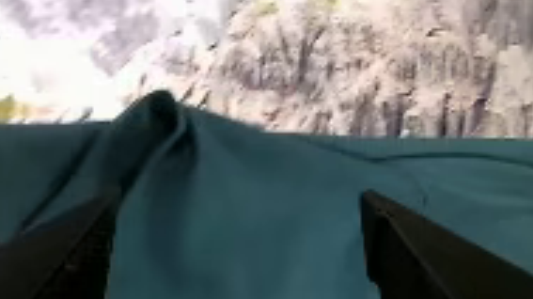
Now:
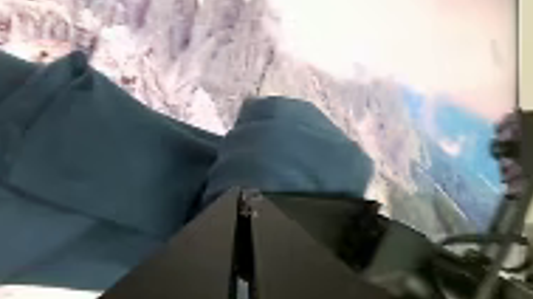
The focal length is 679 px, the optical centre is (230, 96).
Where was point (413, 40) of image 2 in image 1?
out of view
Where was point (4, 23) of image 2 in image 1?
[409, 70]
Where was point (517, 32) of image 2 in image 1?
out of view
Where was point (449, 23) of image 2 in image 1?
out of view
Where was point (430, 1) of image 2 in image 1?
out of view
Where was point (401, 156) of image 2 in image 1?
out of view
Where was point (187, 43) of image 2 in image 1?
out of view
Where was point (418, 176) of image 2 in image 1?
out of view
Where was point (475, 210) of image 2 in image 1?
out of view
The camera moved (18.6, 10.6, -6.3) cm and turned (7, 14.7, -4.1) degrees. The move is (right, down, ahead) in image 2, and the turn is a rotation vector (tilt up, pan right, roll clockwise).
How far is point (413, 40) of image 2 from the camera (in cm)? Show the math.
In image 1: out of view, so can't triangulate
Depth: about 101.1 cm
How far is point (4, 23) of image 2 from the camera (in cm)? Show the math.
In image 1: (409, 70)
Lens distortion: small
With the camera's turn undone = (409, 70) rotated by (-7, -14.7, 4.1) degrees = (229, 159)
Shift in x = 229 - 4 = 225 px
Pixels from centre = 229 - 230 = -1 px
Depth = (focal length * move right - pixels from centre * move ahead) / shift = (679 * 18.6 - (-1) * (-6.3)) / 225 = (12629.4 - 6.3) / 225 = 12623.1 / 225 = 56.1 cm
